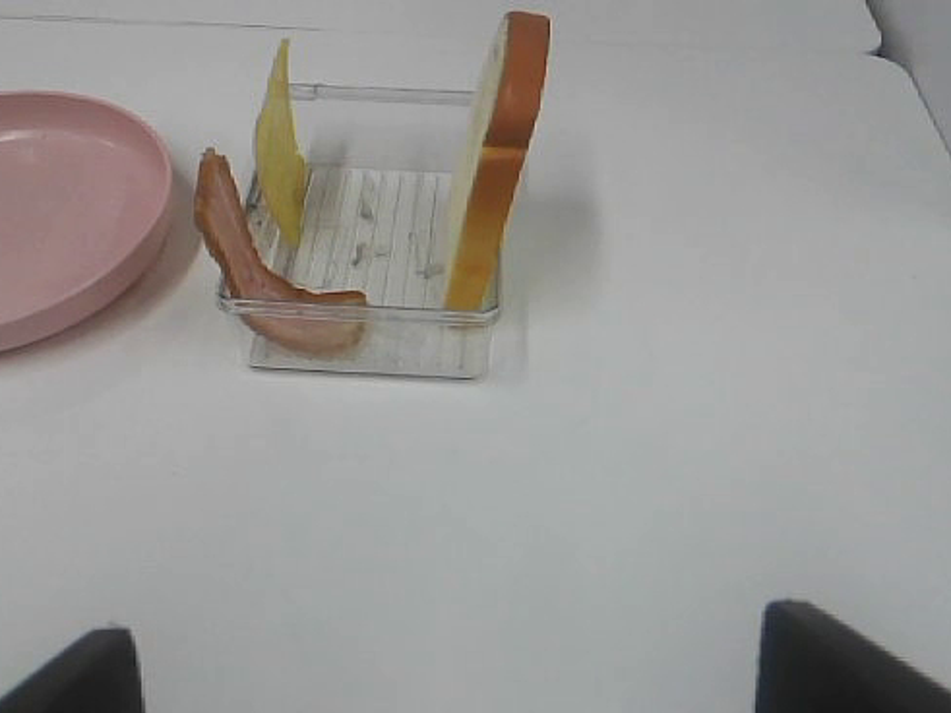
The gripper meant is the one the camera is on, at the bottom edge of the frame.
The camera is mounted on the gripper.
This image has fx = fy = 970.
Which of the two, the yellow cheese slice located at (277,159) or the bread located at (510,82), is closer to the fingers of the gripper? the bread
